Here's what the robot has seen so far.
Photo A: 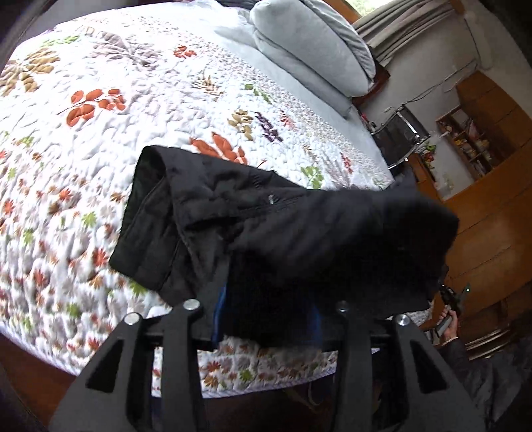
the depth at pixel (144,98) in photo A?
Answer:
19.0 centimeters from the camera.
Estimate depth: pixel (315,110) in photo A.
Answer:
73.7 centimeters.
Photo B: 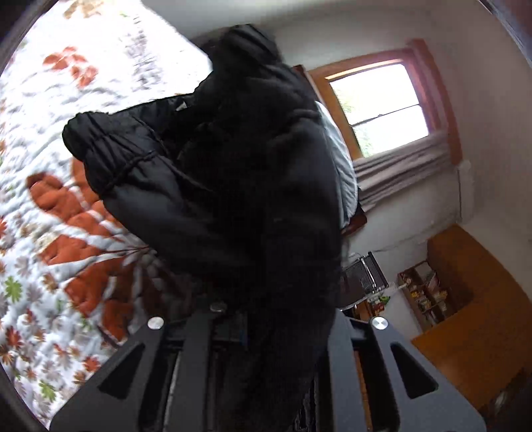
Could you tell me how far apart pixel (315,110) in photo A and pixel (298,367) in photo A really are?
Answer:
Around 83.7 centimeters.
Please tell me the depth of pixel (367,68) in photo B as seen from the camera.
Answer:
It's roughly 159.6 centimeters from the lens.
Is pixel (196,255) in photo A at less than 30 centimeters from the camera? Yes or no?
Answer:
Yes
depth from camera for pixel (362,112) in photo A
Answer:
About 194.1 centimeters from the camera.
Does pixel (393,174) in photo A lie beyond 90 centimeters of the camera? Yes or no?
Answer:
Yes
